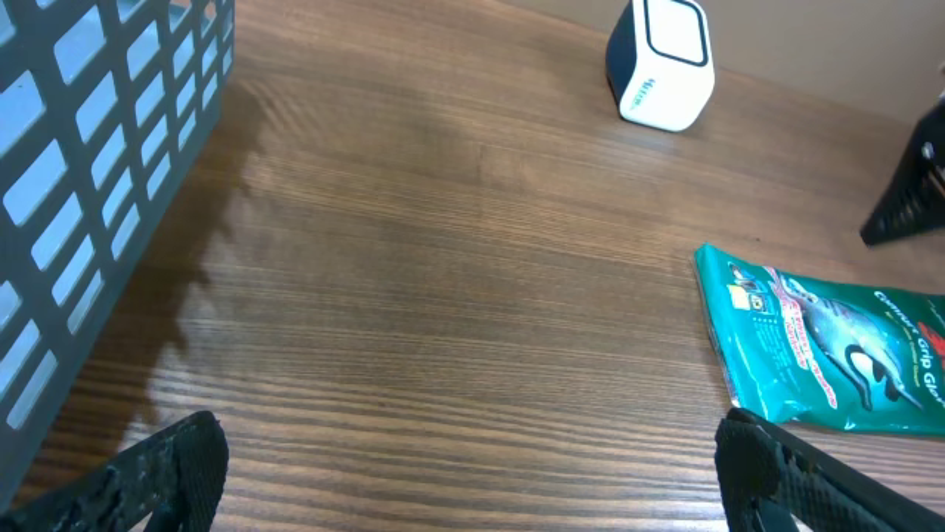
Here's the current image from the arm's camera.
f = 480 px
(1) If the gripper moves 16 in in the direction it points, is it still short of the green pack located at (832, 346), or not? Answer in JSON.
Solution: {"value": false}
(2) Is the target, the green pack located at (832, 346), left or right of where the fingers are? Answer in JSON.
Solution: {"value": "right"}
